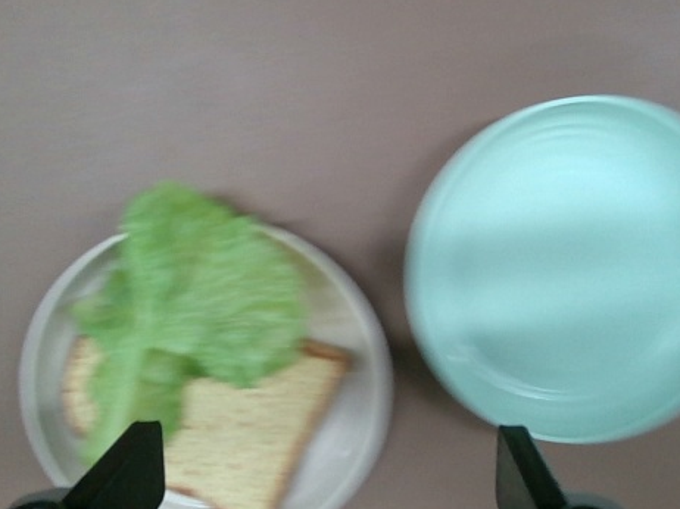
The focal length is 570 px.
Which way does the lettuce leaf at [200, 299] travel if it's shoved inward, toward the photo's middle, right or left?
Answer:
right
Swiping the lettuce leaf at [200, 299] toward the gripper: left or right, from the camera's view?
Answer:
right
